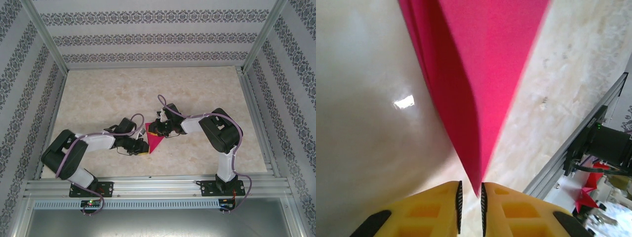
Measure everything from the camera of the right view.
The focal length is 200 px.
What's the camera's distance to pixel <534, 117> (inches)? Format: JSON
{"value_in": 6.7}
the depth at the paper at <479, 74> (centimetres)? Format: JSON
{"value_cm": 8.6}
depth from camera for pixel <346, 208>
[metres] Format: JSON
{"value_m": 0.071}
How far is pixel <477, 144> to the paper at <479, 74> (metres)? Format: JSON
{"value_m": 0.032}
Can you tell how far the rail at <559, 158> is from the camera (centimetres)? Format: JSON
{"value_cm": 29.4}
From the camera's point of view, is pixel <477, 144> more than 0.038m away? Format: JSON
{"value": true}
